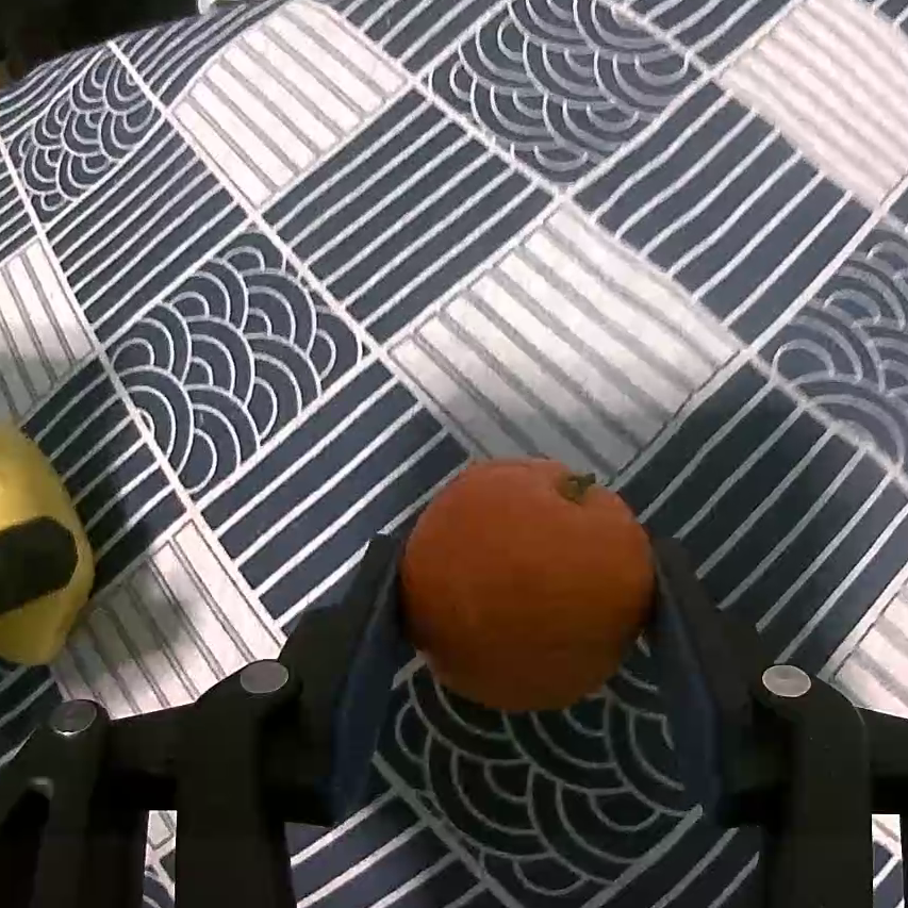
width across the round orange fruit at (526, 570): 41 millimetres.
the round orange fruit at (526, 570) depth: 98 millimetres.
